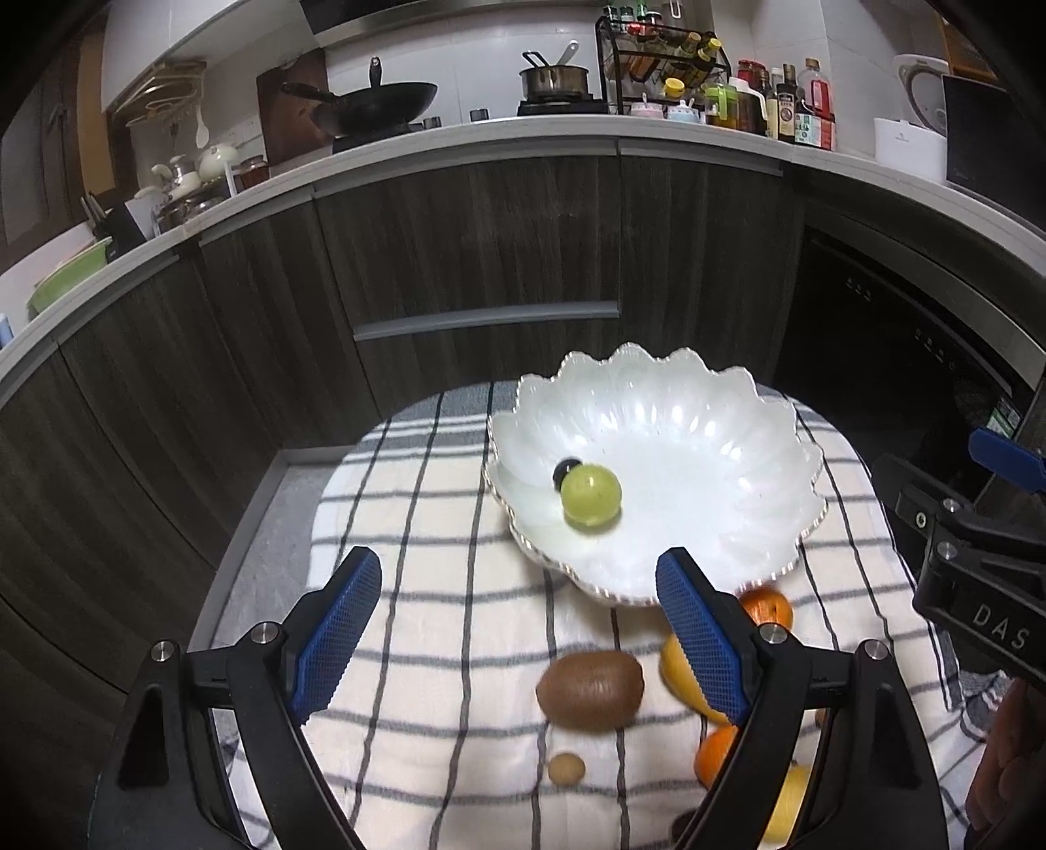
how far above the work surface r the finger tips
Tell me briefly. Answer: To bring its tips level with the work surface, the hand must descend 6.5 inches.
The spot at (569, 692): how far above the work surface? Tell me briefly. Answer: Measured up from the work surface, the spot at (569, 692) is at 1.7 inches.
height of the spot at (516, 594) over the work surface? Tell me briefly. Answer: Measured up from the work surface, the spot at (516, 594) is at 0.0 inches.
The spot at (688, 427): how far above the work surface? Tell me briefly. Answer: Relative to the work surface, the height of the spot at (688, 427) is 0.7 inches.
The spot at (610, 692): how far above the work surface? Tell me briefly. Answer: Relative to the work surface, the height of the spot at (610, 692) is 1.7 inches.
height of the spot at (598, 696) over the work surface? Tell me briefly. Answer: The spot at (598, 696) is 1.7 inches above the work surface.
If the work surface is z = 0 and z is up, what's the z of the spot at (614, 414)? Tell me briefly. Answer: The spot at (614, 414) is 0.9 inches above the work surface.
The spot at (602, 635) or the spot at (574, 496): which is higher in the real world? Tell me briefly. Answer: The one that's higher is the spot at (574, 496).
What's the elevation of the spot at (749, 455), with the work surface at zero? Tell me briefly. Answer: Relative to the work surface, the height of the spot at (749, 455) is 0.9 inches.
